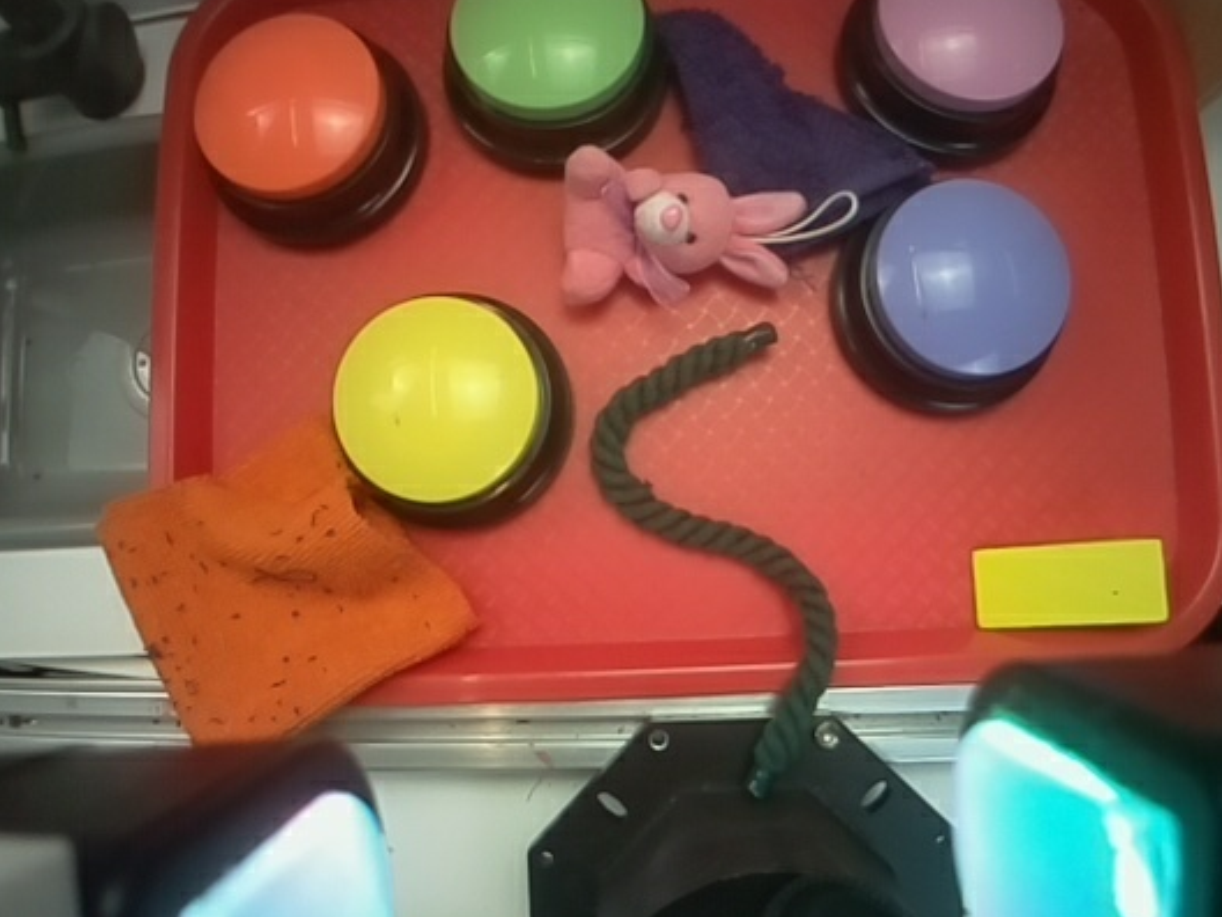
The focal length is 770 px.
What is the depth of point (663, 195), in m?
0.262
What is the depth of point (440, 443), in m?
0.259
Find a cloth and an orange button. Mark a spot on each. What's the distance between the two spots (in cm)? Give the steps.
Cloth: at (278, 593), depth ≈ 26.4 cm
Orange button: at (288, 107), depth ≈ 26.7 cm
Difference in the image plane ≈ 17.6 cm
Depth difference = 26.7 − 26.4 = 0.3 cm
Total distance = √(difference in the image plane² + depth difference²) = √(17.6² + 0.3²) = 17.6 cm
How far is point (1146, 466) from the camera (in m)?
0.300
